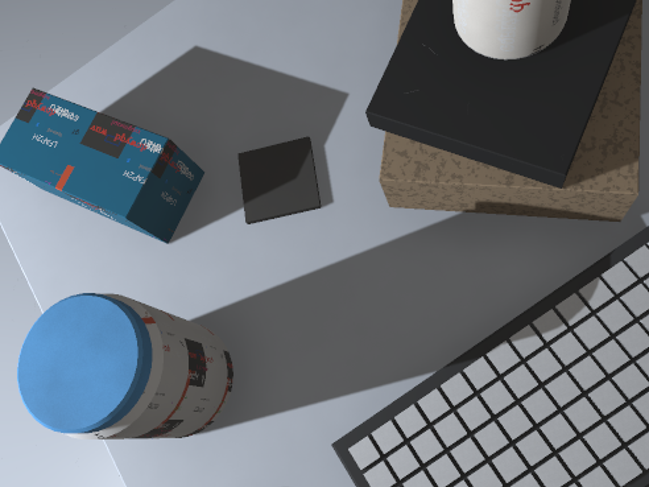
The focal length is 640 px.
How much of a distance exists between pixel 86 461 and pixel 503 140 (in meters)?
1.108

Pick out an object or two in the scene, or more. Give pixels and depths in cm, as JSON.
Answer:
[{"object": "tile", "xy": [278, 181], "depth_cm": 51.5}, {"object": "box", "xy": [520, 94], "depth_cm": 40.8}]

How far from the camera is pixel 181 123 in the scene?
55.9cm

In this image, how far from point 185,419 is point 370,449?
0.125 metres

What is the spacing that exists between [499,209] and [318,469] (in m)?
0.227

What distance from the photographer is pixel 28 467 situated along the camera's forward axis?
4.093 feet

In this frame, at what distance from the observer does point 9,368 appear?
131.8 cm

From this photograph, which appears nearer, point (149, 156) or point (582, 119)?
point (582, 119)

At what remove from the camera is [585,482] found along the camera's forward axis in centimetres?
39.3

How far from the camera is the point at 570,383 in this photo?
411 mm

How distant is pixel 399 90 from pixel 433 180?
0.065m

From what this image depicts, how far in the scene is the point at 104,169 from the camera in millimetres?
481

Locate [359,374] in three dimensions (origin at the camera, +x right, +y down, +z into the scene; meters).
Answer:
(0.026, 0.095, 0.462)

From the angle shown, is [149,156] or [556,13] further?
[149,156]

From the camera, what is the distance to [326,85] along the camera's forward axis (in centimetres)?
53.6

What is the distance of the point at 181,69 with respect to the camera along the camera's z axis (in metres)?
0.575

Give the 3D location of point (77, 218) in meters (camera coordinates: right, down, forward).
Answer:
(-0.214, -0.022, 0.556)
